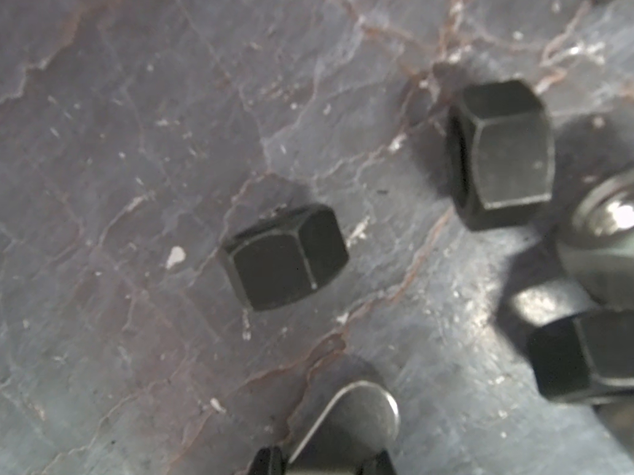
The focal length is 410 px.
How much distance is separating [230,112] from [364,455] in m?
0.073

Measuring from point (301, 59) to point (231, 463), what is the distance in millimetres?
89

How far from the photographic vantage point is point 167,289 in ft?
0.306

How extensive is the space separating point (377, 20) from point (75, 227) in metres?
0.076

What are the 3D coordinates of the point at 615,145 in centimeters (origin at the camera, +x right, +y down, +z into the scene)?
(5.7, -1.6, 7.8)

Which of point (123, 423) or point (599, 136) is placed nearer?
point (599, 136)

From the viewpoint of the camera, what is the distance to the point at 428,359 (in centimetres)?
9.0

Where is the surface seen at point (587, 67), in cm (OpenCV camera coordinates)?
(5.0, -2.9, 7.6)

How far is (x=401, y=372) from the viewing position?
9.2cm

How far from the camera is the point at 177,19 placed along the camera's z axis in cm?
8.1

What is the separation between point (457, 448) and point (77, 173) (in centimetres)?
10.3

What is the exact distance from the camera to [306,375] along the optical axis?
0.094 meters

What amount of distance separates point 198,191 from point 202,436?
0.056m

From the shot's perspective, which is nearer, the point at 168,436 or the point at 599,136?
the point at 599,136

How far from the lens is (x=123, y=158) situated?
0.289 feet

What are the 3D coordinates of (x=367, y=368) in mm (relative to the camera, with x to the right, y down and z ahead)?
(11, 28, 92)

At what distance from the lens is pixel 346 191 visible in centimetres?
8.5

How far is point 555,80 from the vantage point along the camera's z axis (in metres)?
0.077

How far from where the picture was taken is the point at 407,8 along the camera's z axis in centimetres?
7.7

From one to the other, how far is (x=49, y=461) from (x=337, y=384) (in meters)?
0.078
